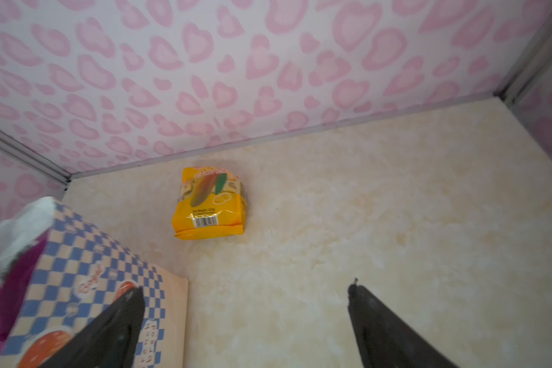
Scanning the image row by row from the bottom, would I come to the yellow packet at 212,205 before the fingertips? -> no
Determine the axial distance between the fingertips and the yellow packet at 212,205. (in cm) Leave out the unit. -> 27
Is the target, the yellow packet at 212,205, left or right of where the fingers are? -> left
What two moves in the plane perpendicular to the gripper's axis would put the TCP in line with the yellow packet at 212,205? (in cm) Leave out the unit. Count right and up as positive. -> -5, -14
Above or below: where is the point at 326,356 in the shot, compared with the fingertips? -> below
